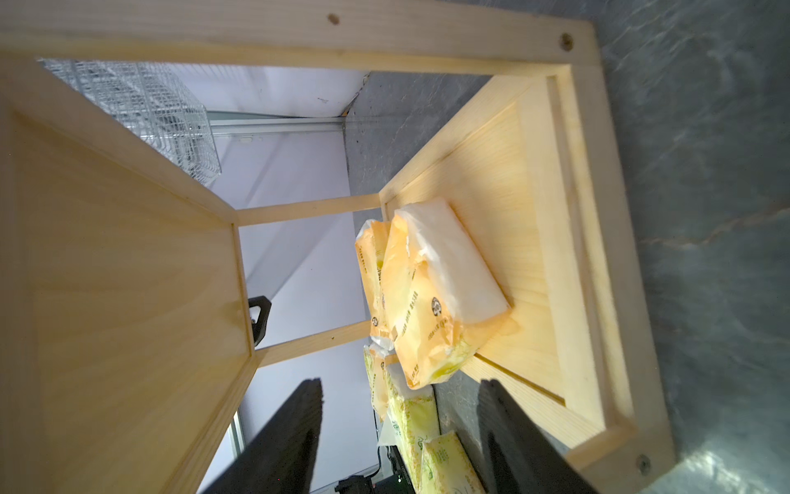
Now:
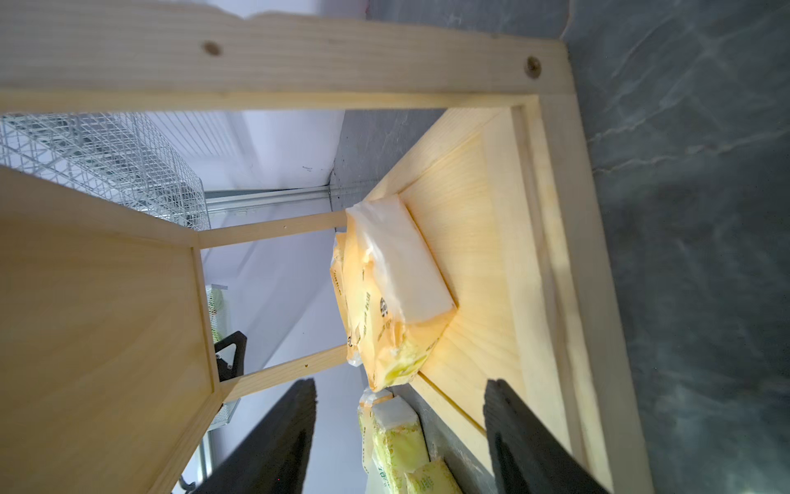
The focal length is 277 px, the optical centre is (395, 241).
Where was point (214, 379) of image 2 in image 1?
[251, 347]
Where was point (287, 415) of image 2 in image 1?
on the gripper
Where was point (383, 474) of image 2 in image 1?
[396, 427]
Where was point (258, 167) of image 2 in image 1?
[267, 92]
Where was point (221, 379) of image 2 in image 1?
[255, 346]
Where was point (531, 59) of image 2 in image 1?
moved
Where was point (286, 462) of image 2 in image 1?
on the gripper
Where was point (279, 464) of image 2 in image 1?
on the gripper
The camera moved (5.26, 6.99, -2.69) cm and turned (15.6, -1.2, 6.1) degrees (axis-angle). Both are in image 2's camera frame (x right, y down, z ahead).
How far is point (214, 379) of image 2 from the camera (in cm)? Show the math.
Match in image 1: (251, 347)
Lens distortion: small, but non-square pixels can throw off triangulation
Depth by eye ≈ 28.8 cm
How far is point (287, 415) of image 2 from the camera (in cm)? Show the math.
Match in image 1: it moves with the camera, so can't triangulate
Depth by eye ≈ 7.6 cm
